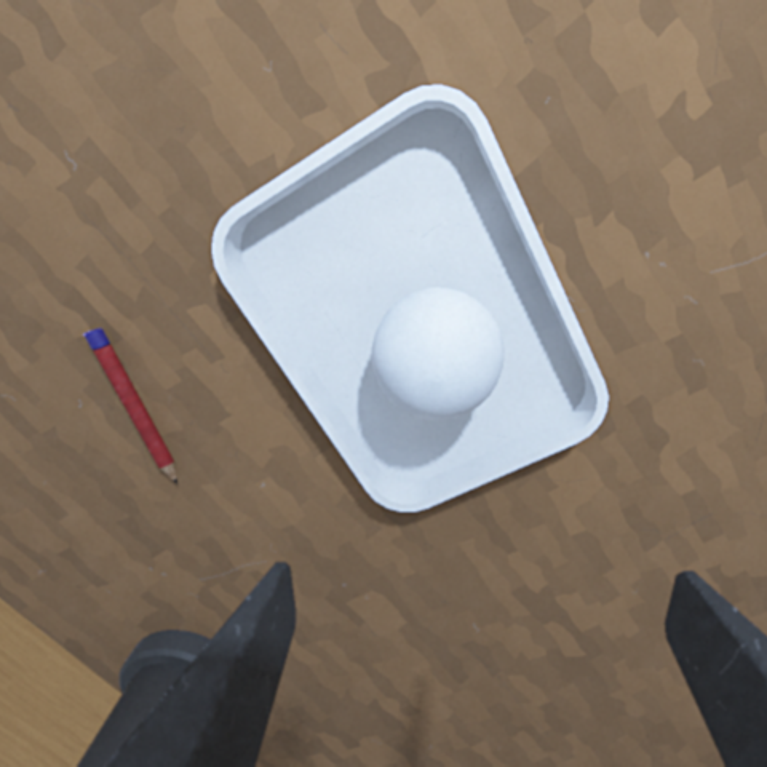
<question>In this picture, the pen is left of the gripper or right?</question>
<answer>left</answer>
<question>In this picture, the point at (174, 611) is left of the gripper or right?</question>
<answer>left</answer>
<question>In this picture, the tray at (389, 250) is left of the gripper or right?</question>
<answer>left</answer>
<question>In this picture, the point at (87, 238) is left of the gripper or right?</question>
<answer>left</answer>
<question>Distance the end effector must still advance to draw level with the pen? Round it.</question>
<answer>around 7 inches</answer>
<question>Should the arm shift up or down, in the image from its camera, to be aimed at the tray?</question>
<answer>up</answer>
